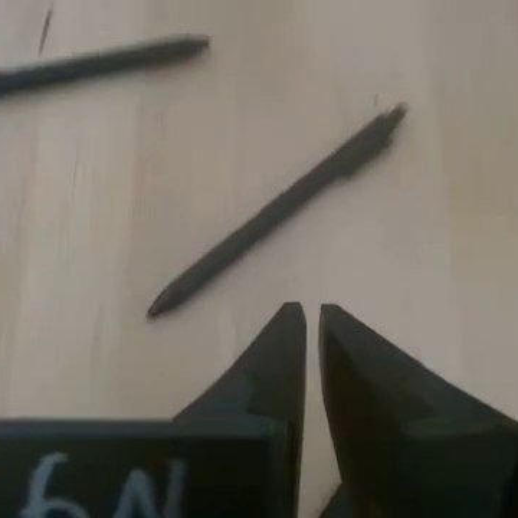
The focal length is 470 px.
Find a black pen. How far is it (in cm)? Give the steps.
Location: (370, 141)
Edges: (149, 317), (405, 113)
Apparent span = sqrt((405 - 149)**2 + (317 - 113)**2) = 327 px
True span ~ 15.3 cm
Depth = focal length * true span / apparent span = 470 * 15.3 / 327 = 22.0 cm
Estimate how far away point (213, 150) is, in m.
0.223
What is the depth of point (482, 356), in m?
0.195
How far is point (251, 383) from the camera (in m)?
0.068
